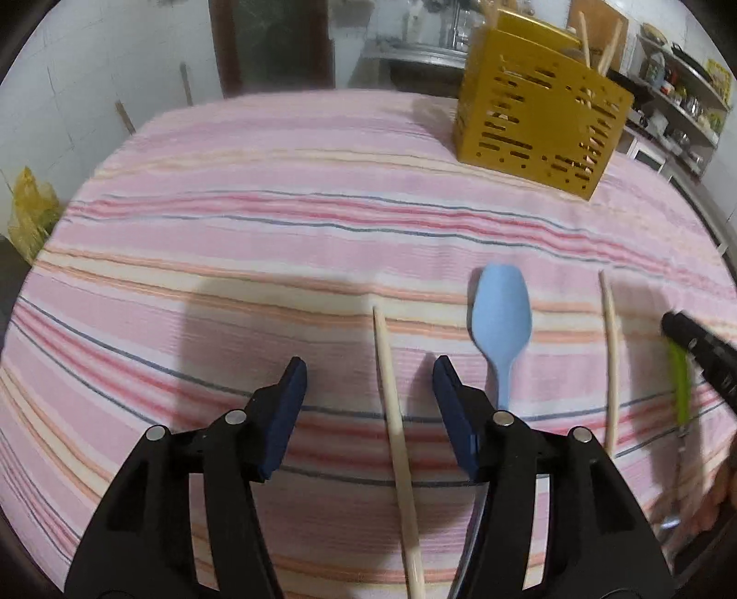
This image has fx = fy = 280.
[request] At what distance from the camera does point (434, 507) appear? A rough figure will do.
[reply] 9 centimeters, roughly.
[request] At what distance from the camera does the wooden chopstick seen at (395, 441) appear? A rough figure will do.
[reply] 10 centimeters, roughly.
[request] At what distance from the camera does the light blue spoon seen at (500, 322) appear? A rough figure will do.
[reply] 13 centimeters, roughly.
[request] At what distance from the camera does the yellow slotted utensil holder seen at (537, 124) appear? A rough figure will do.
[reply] 18 centimeters, roughly.
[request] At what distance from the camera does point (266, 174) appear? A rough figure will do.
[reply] 20 centimeters, roughly.
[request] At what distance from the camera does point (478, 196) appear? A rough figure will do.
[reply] 19 centimeters, roughly.
